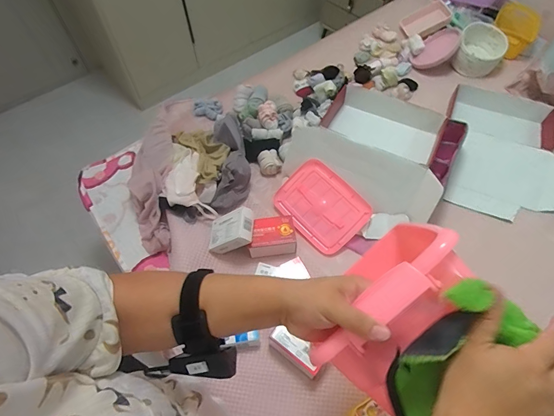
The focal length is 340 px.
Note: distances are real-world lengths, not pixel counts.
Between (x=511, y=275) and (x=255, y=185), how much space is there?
2.719 feet

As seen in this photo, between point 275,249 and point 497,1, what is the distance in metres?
1.696

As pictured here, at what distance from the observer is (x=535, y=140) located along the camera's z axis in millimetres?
1212

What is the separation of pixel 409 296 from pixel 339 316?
6.5cm

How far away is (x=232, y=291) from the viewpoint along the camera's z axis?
34.8 centimetres

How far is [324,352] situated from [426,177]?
75.5cm

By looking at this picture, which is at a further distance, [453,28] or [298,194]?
[453,28]

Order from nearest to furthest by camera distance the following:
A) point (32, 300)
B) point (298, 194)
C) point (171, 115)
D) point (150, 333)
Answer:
point (32, 300)
point (150, 333)
point (298, 194)
point (171, 115)

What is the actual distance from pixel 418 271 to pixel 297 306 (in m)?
0.116

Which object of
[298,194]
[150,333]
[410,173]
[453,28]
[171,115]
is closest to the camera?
[150,333]

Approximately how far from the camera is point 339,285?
329mm

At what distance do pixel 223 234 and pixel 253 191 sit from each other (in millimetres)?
233

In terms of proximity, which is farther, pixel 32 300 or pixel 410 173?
pixel 410 173

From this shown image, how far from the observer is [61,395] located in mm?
261

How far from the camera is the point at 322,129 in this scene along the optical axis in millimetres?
1043

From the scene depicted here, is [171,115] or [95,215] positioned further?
[171,115]

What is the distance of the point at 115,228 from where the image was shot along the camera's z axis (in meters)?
1.088

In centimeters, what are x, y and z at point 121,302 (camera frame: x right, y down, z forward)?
(-15.6, 9.4, 33.7)

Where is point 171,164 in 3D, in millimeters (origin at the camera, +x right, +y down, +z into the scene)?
(-344, -141, 1089)

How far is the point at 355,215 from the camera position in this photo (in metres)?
1.021

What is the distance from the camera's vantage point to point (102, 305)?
32.1 cm

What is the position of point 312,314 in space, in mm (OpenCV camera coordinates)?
(32, 98, 314)

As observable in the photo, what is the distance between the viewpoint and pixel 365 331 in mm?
294
